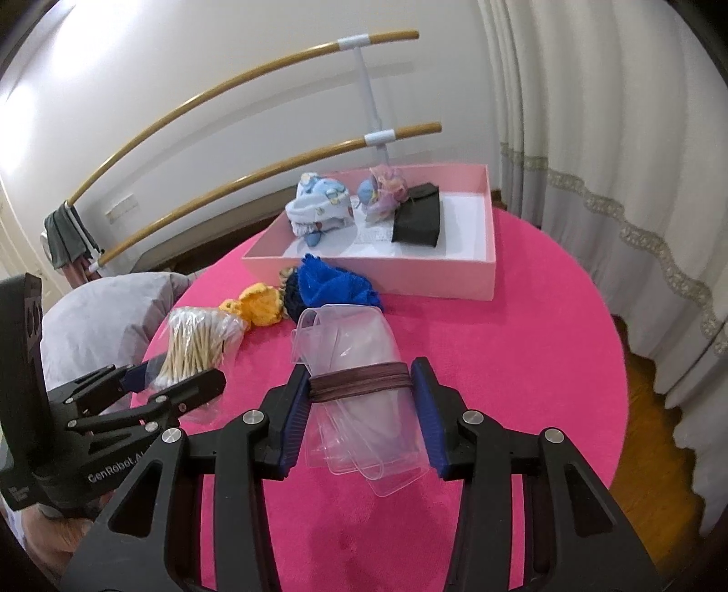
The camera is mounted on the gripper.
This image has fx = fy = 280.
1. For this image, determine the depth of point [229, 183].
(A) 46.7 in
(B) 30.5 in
(A) 46.7 in
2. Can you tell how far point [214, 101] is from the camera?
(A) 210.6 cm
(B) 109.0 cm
(B) 109.0 cm
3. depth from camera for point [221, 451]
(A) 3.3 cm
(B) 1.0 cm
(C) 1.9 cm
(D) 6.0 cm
(D) 6.0 cm
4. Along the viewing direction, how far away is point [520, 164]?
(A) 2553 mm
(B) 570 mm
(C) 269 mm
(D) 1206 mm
(D) 1206 mm
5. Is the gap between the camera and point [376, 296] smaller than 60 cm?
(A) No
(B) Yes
(B) Yes
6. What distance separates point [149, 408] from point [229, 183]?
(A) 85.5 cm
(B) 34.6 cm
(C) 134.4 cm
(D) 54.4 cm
(C) 134.4 cm
